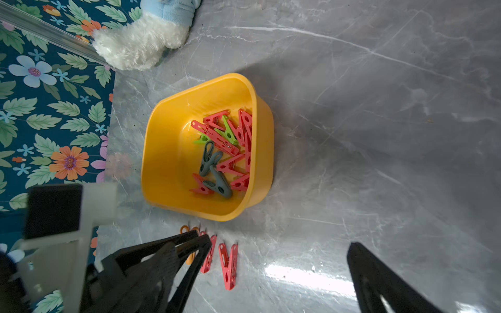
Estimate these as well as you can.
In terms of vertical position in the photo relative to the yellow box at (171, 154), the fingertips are further down.
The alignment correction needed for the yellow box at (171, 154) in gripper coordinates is 16.8 cm to the left and 6.5 cm down.
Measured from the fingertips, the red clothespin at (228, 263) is 19.9 cm away.
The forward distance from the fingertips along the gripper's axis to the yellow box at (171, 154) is 23.4 cm.
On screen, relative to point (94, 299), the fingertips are higher.
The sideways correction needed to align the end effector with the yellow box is 16.8 cm to the left.
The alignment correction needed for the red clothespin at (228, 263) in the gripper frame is 4.5 cm to the left and 16.5 cm down.
